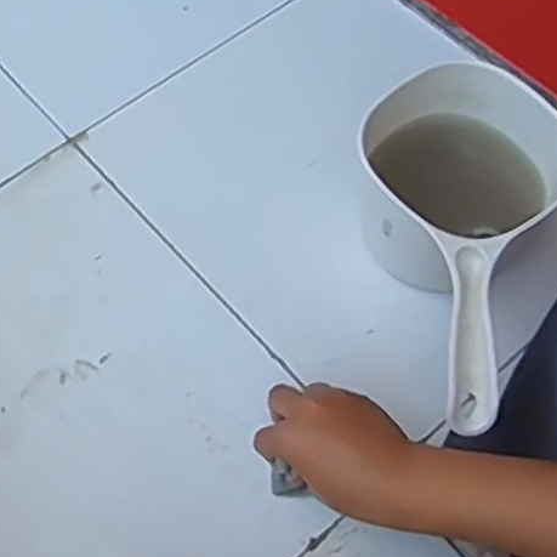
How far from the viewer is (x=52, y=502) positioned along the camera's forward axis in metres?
0.580

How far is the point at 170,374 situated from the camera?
0.620 m

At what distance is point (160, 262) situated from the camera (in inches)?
26.13

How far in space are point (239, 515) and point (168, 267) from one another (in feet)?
0.675

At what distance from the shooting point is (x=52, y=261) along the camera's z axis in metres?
0.657

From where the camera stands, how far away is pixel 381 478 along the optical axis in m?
0.487

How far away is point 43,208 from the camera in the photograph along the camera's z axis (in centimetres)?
67.9

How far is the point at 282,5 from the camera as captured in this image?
837 mm

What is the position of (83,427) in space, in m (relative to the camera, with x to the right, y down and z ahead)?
(-0.149, 0.113, 0.602)

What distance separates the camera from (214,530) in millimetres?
577

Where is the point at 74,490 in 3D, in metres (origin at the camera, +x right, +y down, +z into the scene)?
(-0.151, 0.155, 0.585)

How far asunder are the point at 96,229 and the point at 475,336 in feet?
1.053

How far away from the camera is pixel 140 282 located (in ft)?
2.142

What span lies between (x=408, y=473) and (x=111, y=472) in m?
0.229

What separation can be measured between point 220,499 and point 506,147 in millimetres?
353

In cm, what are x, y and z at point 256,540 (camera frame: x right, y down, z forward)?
(-1.7, 18.4, 57.3)
